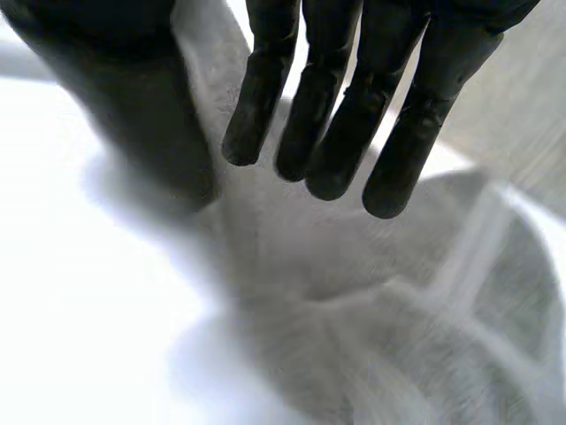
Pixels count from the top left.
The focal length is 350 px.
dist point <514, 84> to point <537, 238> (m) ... 0.295
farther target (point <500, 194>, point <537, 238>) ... point <500, 194>
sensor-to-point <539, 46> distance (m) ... 0.578
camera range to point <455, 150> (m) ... 0.698
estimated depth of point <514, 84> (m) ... 0.610
